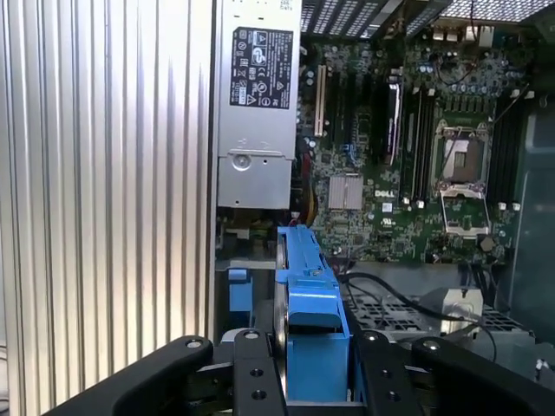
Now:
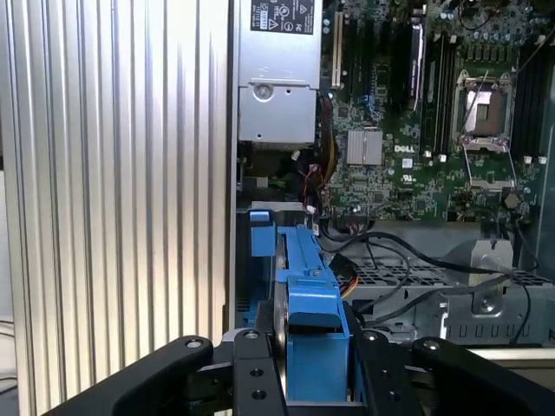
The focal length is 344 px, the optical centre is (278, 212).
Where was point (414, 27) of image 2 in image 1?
[391, 87]
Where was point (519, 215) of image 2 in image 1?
[493, 258]
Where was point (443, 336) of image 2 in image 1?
hidden
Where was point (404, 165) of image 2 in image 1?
[384, 210]
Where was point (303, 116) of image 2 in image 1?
[278, 184]
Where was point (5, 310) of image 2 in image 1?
out of view
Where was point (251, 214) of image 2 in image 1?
[230, 272]
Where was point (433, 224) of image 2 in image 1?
[411, 265]
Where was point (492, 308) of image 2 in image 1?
hidden
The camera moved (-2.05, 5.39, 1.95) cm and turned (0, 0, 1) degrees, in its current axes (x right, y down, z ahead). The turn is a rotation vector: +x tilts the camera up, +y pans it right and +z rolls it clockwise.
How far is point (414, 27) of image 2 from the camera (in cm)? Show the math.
Match in image 1: (391, 87)
Lens distortion: small
Corrected for the turn = (391, 87) rotated by (0, 0, -1) degrees = (389, 85)
Shift in y = 85 - 27 = 58 px
Pixels from centre = 85 - 212 = -127 px
Depth = (focal length × move down - pixels from centre × move ahead) / shift = (344 × 5.39 - (-127) × 1.95) / 58 = (1854.16 - (-247.65)) / 58 = 2101.81 / 58 = 36.2 cm
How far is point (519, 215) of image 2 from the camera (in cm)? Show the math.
Match in image 1: (493, 258)
Lens distortion: small
Corrected for the turn = (493, 258) rotated by (0, 0, -1) degrees = (494, 254)
Shift in y = 254 - 215 = 39 px
Pixels from centre = 254 - 212 = 42 px
Depth = (focal length × move down - pixels from centre × move ahead) / shift = (344 × 5.39 - 42 × 1.95) / 39 = (1854.16 - 81.9) / 39 = 1772.26 / 39 = 45.4 cm
